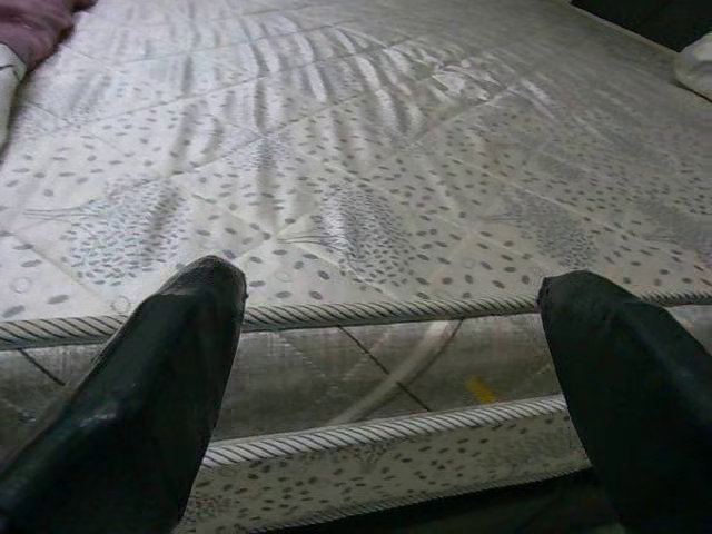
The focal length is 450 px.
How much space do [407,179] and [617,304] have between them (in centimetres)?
31.0

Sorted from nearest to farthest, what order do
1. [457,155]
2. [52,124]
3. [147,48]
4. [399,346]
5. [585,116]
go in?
[399,346]
[52,124]
[457,155]
[147,48]
[585,116]

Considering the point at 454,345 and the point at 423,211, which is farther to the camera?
the point at 423,211

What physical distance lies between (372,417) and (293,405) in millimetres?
50

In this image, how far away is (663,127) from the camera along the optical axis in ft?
2.122

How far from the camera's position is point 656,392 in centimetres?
6.5

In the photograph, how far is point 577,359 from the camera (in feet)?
0.280

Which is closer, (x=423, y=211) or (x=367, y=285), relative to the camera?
(x=367, y=285)

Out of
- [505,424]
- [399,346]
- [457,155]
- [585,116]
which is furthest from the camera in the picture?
[585,116]

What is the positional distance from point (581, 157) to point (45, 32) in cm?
55.5

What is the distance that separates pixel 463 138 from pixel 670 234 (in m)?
0.207

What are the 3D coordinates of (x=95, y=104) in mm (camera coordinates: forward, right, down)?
(379, -221, -132)

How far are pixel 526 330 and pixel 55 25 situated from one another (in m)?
0.526

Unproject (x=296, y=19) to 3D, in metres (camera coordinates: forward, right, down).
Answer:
(0.709, -0.096, -0.381)

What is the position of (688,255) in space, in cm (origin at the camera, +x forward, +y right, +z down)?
(37.2, 27.2, -0.5)

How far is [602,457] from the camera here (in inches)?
3.08

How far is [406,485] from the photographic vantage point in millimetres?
338

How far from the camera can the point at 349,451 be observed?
0.278 meters

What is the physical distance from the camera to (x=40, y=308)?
0.214m

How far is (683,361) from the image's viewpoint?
63 mm

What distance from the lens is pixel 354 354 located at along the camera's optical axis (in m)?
0.246

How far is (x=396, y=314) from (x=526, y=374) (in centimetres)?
10.1

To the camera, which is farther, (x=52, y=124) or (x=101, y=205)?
(x=52, y=124)
